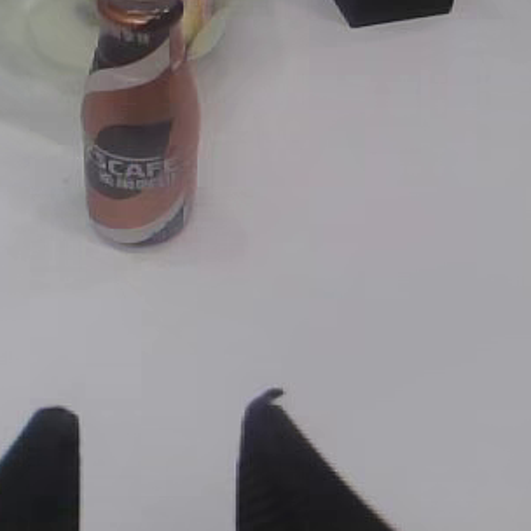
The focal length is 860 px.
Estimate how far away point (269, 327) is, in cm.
42.3
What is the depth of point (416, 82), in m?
0.538
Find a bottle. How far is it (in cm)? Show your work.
Pixel: (138, 100)
Endpoints: (88, 80), (193, 80)
Apparent size = 193 − 88 = 105 px
Real size ≈ 4.8 cm
Distance = focal length × real size ÷ apparent size = 860 × 4.8 ÷ 105 = 39.3 cm
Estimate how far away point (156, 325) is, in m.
0.423
